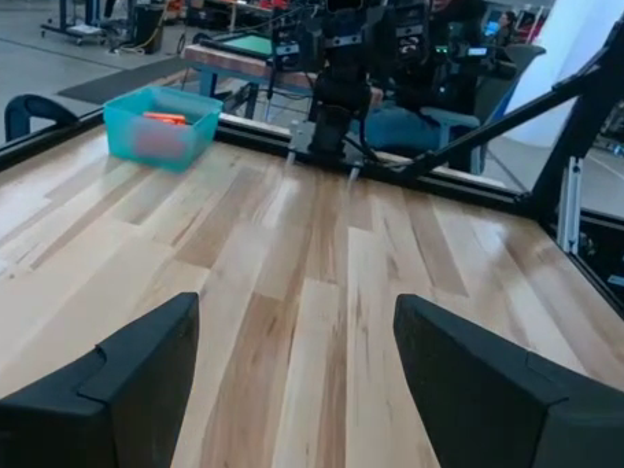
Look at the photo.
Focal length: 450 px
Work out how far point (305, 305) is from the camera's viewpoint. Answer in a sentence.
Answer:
Seen from the camera, point (305, 305) lies at a depth of 401 mm.
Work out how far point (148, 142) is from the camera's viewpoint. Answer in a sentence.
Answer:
Seen from the camera, point (148, 142) lies at a depth of 577 mm.
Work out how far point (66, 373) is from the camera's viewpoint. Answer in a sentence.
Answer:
Seen from the camera, point (66, 373) lies at a depth of 61 mm.
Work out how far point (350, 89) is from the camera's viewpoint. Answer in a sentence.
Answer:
Seen from the camera, point (350, 89) lies at a depth of 689 mm.
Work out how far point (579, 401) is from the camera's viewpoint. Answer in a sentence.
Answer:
Seen from the camera, point (579, 401) lies at a depth of 64 mm.
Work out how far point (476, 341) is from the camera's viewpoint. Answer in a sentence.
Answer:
Seen from the camera, point (476, 341) lies at a depth of 83 mm.
